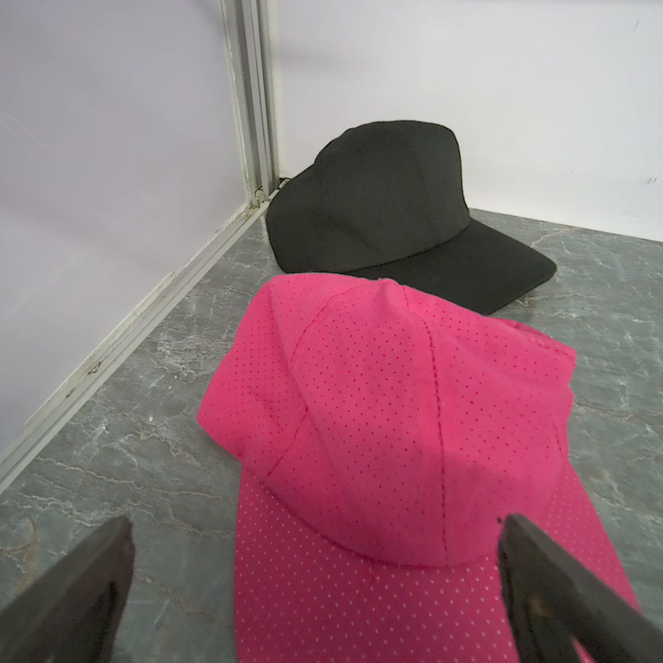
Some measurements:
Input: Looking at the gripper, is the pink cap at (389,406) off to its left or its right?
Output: right
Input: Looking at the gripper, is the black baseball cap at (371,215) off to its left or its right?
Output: right
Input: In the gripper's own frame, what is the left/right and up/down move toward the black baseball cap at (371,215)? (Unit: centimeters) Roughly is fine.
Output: 5 to the right, 3 up
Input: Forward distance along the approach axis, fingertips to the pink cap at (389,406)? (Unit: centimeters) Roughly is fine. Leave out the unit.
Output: 8
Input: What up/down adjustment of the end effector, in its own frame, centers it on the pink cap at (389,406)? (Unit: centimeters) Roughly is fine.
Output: 2 down
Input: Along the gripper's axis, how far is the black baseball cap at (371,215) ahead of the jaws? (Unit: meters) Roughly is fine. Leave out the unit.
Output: 0.24
